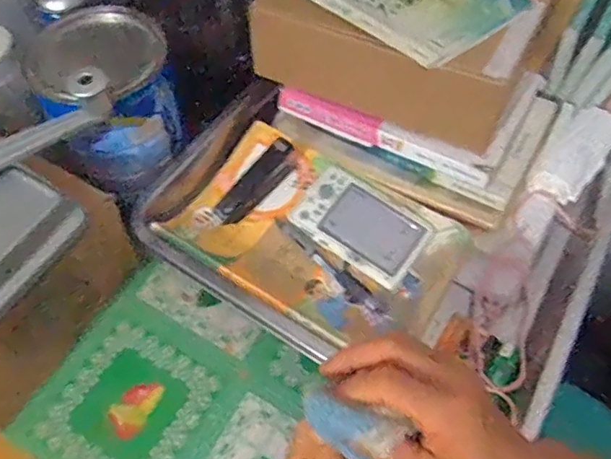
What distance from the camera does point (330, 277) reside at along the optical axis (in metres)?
0.520

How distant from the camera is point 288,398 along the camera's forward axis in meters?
0.505

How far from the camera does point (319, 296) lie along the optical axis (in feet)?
1.681

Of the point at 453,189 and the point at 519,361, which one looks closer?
the point at 519,361

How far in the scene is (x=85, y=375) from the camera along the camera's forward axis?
1.662 ft

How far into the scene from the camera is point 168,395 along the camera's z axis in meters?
0.499

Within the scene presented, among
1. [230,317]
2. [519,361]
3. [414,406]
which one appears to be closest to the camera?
[414,406]

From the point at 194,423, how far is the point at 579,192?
436 millimetres

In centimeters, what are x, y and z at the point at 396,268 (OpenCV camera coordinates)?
(8.6, 3.7, 52.4)

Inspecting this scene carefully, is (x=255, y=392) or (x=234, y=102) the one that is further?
(x=234, y=102)

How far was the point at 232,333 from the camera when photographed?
53.0 cm

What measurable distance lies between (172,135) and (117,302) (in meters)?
0.175

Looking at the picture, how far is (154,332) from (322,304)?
0.165 metres

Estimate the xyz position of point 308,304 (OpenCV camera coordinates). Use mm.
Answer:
(2, 68, 509)

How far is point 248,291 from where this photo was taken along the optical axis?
0.480 metres

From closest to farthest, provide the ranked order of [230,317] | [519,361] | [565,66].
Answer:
[519,361], [230,317], [565,66]

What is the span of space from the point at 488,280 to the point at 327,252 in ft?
0.506

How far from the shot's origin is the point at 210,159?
1.914ft

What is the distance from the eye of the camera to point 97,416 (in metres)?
0.488

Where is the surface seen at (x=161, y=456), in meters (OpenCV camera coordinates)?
(-0.123, 0.193, 0.473)

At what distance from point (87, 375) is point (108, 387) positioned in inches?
0.97

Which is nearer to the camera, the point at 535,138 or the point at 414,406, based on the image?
the point at 414,406

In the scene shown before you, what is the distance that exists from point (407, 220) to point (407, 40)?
0.172 m
